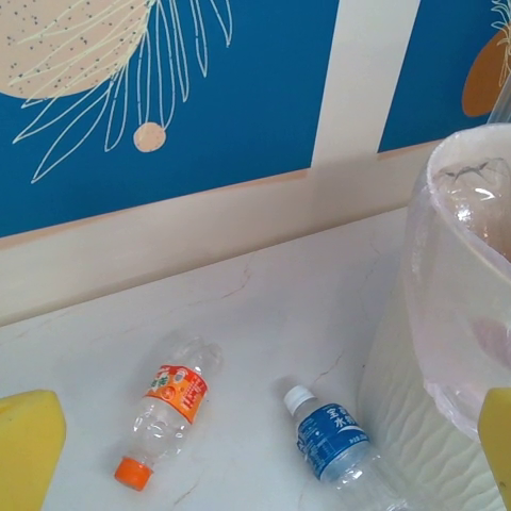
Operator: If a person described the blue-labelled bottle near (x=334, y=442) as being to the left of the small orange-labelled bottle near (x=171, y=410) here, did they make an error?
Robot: yes
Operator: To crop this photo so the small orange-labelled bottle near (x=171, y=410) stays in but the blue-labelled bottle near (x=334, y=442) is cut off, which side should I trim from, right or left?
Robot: right
